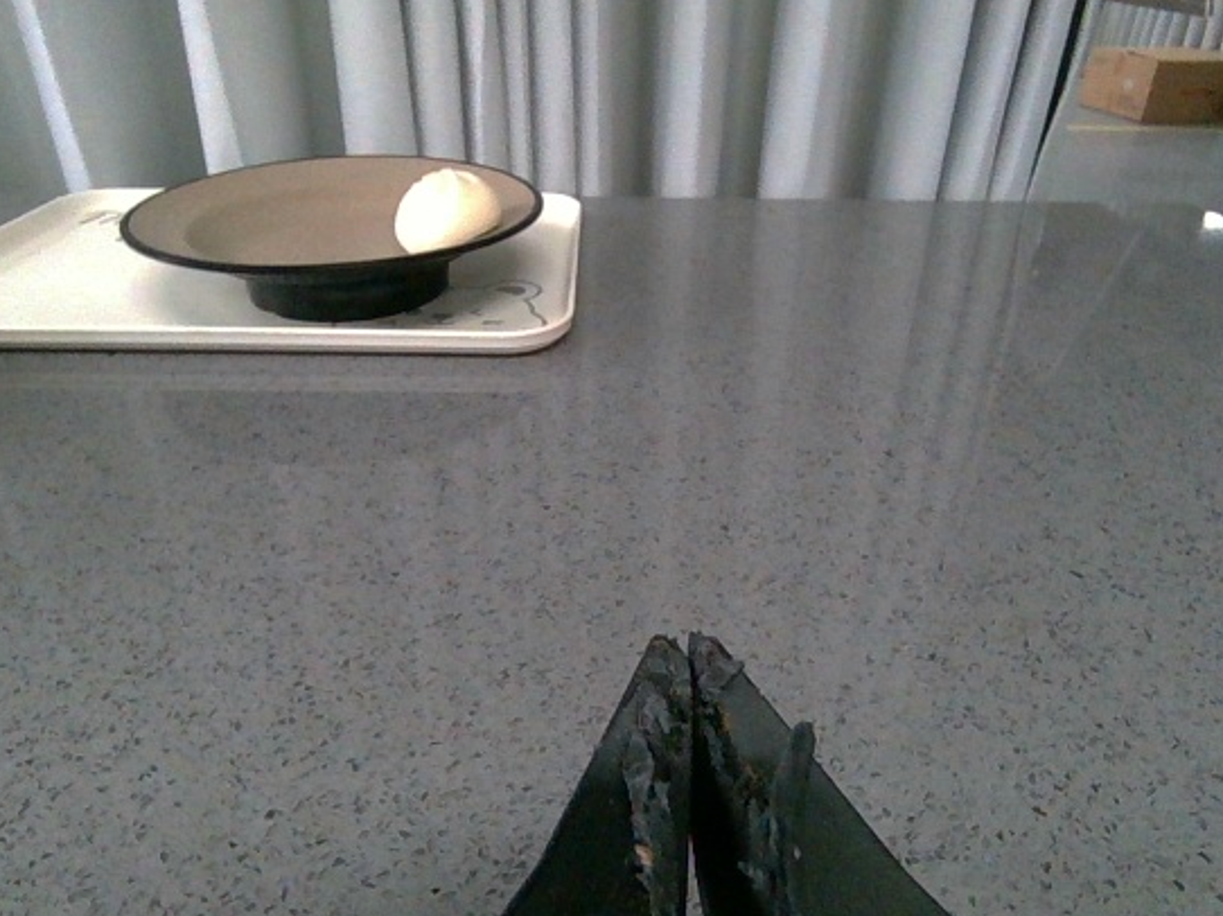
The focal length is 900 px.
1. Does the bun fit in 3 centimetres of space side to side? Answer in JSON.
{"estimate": false}
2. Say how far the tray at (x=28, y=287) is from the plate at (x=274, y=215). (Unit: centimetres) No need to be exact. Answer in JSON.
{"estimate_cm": 15}
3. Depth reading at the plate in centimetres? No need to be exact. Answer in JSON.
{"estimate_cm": 56}
